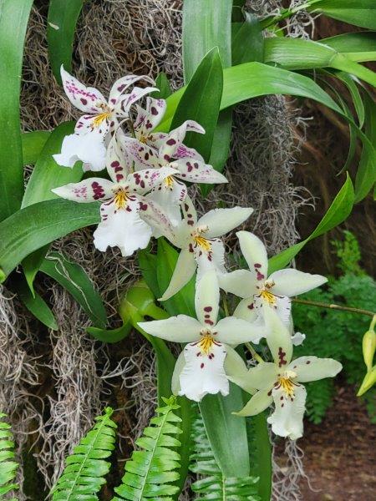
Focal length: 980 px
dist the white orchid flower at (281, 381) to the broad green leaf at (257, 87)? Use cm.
About 22.5 cm.
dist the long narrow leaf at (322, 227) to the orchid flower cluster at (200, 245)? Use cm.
About 9.9 cm.
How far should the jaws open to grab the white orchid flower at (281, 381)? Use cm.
About 7.9 cm.
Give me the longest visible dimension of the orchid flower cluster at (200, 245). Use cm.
About 31.6 cm.
